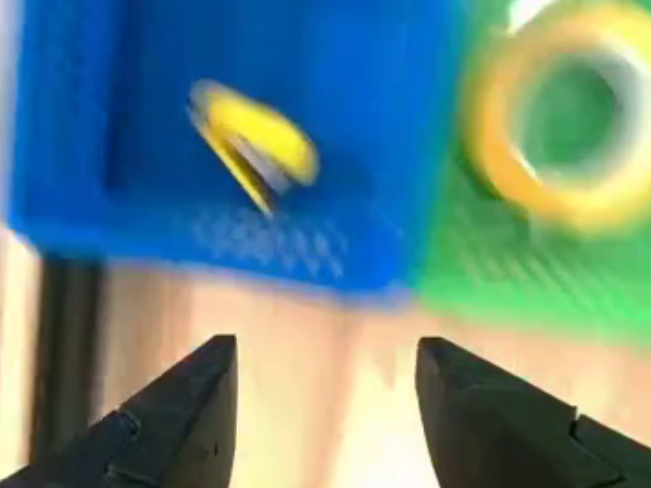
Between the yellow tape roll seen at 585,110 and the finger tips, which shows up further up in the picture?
The yellow tape roll seen at 585,110 is further up in the picture.
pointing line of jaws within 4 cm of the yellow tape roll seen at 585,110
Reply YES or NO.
NO
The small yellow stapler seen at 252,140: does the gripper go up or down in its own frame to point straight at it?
Go up.
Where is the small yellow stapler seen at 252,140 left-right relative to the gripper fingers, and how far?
About 2.1 cm to the left.
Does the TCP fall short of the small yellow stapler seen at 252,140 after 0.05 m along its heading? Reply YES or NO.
YES
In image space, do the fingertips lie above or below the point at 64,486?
The fingertips appear above the point at 64,486 in the image.
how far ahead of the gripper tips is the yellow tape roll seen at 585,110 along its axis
That'd be 9.1 cm.
